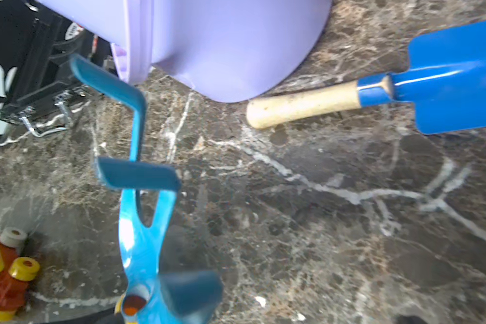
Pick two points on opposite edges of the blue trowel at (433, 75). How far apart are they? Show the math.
Real span ≈ 5.9 cm
Endpoints: (426, 34), (443, 132)
Apparent span = sqrt((443 - 426)^2 + (132 - 34)^2) = 99 px
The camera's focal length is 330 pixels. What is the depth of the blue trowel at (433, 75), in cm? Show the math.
Distance = focal length * real span / apparent span = 330 * 5.9 / 99 = 19.7 cm
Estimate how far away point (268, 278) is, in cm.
22.2
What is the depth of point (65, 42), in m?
0.52
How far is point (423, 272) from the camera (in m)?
0.17
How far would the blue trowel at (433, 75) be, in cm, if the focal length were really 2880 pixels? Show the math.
Distance = focal length * real span / apparent span = 2880 * 5.9 / 99 = 171.6 cm
